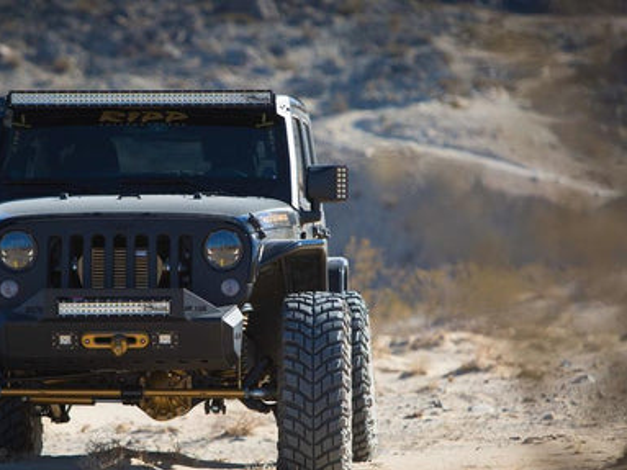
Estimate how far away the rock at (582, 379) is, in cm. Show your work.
Edge pixels: (570, 381), (594, 378)
Physical span ≈ 26.2 cm
Span in the image = √((594 - 570)² + (381 - 378)²) = 24 px
Focal length ≈ 2590 px
Distance = focal length × physical span / span in the image = 2590 × 26.2 / 24 = 2827.4 cm
